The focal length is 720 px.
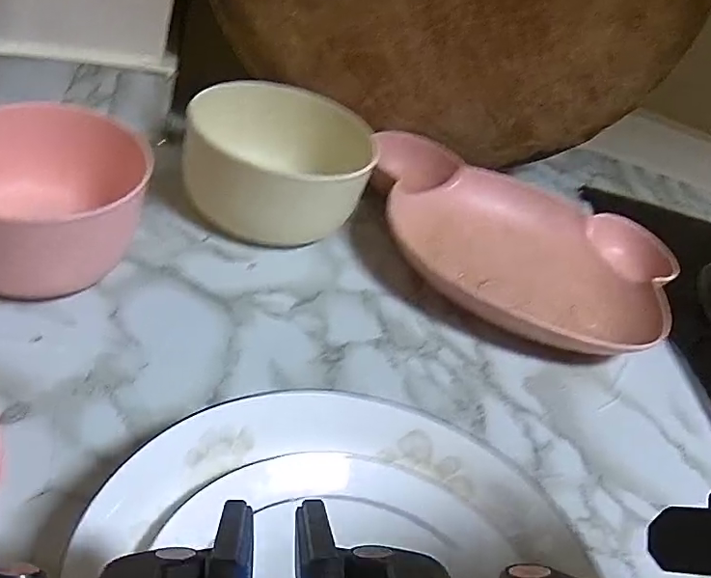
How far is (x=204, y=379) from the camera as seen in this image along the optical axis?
32.9 centimetres

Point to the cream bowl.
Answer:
(278, 161)

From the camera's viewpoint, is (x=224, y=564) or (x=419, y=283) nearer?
(x=224, y=564)

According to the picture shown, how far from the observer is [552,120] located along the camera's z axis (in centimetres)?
54.2

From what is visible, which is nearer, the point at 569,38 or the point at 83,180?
the point at 83,180

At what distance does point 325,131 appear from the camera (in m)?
0.462

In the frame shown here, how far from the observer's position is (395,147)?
50.6cm

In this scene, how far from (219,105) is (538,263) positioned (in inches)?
9.44

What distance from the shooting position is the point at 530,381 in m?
0.402

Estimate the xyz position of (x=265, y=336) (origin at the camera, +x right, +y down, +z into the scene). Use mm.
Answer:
(-45, 24, 364)

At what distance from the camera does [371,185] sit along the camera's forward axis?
1.669ft

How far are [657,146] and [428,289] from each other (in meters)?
0.427

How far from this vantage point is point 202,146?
0.384 meters

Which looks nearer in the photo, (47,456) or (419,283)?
(47,456)

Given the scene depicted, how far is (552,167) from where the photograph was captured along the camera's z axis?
64.3 cm

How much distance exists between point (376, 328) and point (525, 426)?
0.317ft

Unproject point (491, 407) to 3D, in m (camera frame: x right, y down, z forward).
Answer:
(0.073, 0.062, 0.374)

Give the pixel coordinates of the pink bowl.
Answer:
(39, 209)

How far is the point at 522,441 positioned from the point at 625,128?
45.8cm
